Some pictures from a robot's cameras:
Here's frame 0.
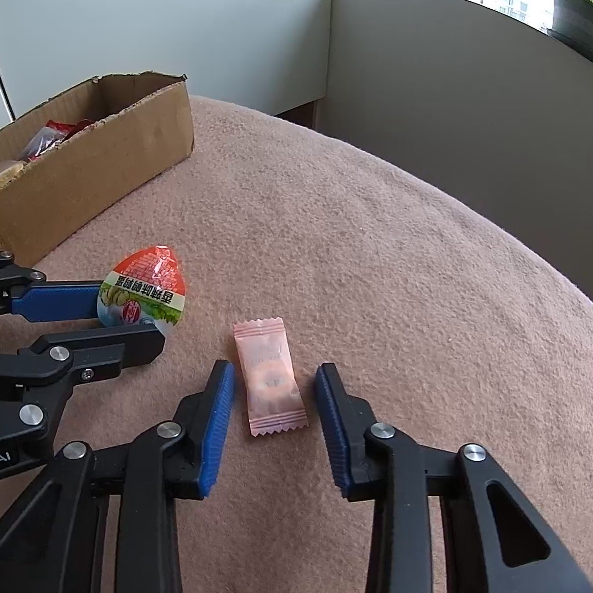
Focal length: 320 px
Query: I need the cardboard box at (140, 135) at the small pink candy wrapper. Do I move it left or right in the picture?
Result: right
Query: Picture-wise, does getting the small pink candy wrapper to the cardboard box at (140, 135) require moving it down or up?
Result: up
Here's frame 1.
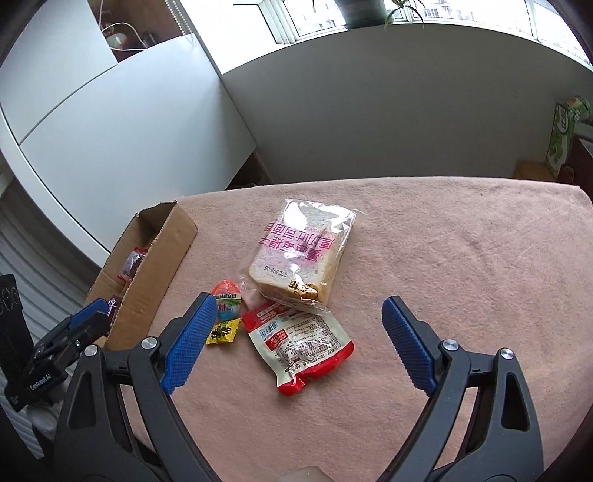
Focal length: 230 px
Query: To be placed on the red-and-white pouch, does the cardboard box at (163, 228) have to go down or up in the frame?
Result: down
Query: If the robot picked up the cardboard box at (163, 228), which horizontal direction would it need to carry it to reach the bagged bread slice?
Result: right
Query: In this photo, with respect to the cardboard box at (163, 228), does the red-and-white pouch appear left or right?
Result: right
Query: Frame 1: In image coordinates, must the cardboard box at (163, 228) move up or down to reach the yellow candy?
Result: down
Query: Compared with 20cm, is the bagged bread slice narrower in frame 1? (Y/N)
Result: Y
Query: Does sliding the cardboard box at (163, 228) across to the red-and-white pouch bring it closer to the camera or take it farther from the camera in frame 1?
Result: closer
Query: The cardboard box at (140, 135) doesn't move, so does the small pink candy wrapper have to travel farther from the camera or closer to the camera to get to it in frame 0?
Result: farther
